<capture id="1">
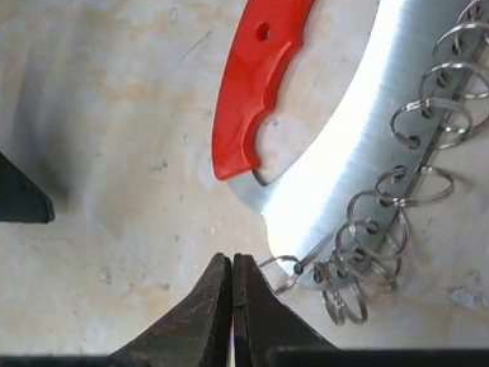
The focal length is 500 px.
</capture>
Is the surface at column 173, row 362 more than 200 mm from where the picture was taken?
No.
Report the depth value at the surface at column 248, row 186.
Around 195 mm.
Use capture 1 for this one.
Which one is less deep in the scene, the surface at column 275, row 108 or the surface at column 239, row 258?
The surface at column 239, row 258.
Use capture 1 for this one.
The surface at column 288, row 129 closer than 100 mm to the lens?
No.
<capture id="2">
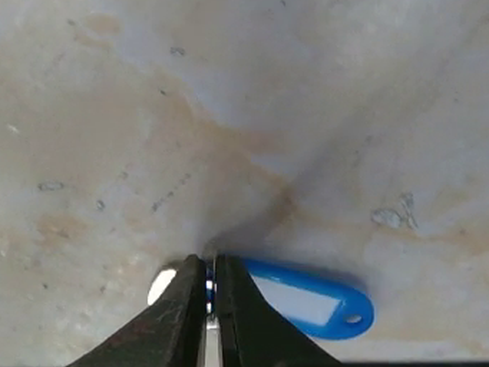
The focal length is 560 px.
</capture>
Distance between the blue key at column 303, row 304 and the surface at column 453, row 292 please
Around 43 mm.
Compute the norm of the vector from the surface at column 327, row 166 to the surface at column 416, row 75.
Around 29 mm.
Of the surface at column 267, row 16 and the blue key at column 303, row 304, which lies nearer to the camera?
The surface at column 267, row 16.
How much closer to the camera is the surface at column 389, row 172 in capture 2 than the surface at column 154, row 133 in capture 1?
94 mm.
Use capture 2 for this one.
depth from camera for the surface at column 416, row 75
Around 122 mm.
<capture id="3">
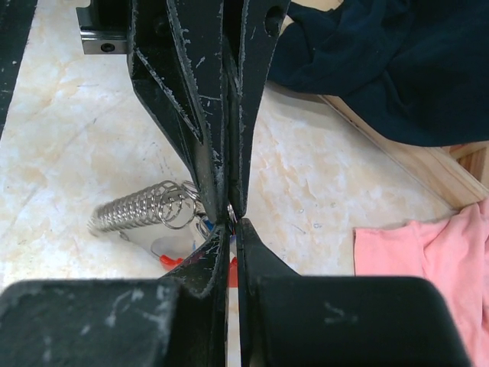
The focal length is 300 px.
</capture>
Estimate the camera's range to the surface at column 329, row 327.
Around 31 mm.
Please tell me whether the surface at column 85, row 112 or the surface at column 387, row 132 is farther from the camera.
The surface at column 387, row 132.
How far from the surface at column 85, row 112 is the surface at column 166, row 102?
Around 192 mm.
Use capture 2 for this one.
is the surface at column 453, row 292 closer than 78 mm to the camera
No.
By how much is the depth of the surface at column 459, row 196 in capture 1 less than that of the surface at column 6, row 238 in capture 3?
83 mm.
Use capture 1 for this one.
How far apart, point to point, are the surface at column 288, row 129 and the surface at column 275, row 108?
Around 11 mm.
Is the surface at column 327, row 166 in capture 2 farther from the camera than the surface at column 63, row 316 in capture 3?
Yes.
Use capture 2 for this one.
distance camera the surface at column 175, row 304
Around 103 mm.
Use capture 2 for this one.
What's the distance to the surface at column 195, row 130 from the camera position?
Around 130 mm.
